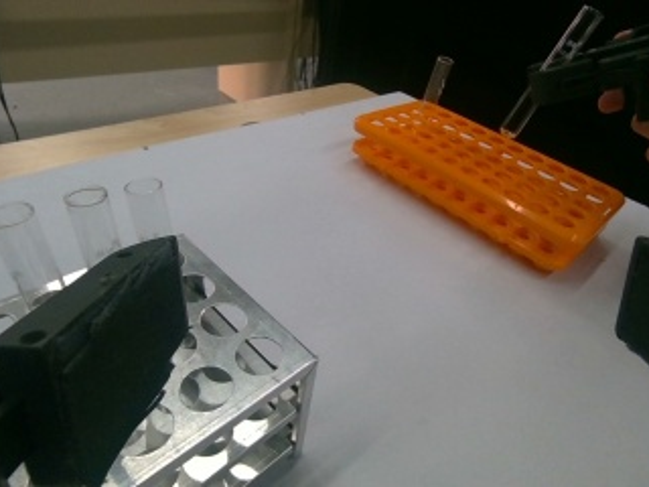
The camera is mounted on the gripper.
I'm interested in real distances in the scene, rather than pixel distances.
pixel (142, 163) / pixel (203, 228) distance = 113 millimeters
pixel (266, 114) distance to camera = 581 millimeters
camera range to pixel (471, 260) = 359 millimeters
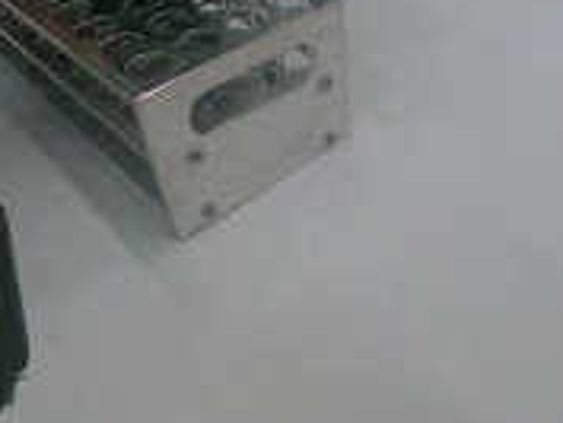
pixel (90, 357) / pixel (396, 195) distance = 145 millimeters
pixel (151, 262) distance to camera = 299 millimeters
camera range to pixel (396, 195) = 307 millimeters
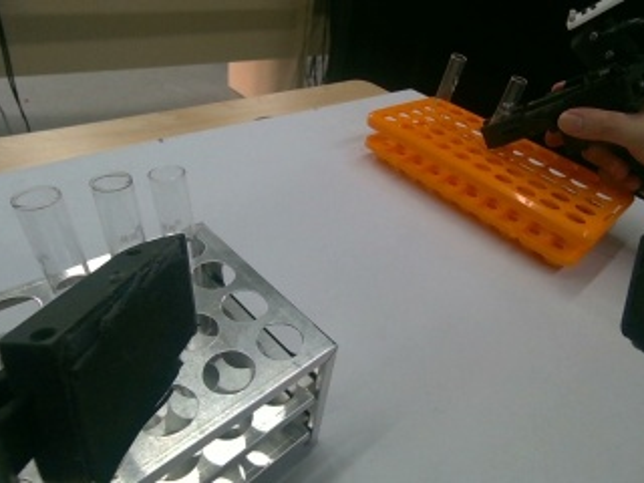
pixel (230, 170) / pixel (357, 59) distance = 1197 millimeters
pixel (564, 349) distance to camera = 285 millimeters
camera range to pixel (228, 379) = 162 millimeters
